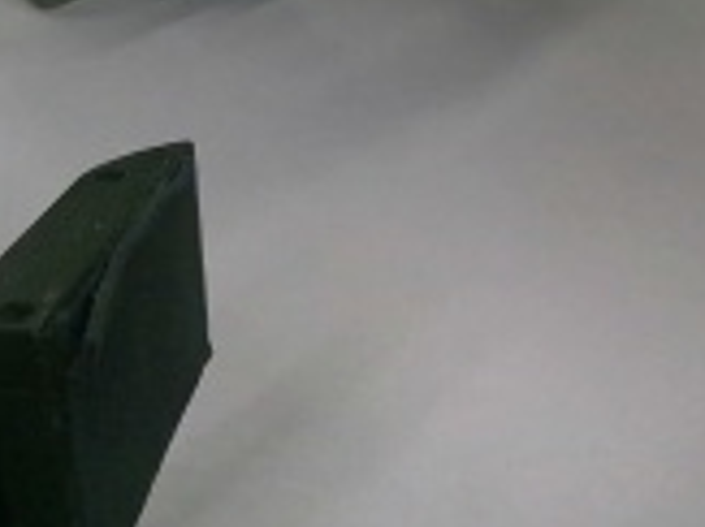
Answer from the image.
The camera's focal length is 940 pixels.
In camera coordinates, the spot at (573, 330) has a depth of 7 in.
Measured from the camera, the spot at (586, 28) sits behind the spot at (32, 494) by 6 in.
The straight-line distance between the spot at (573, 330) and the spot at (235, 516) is 3 in.
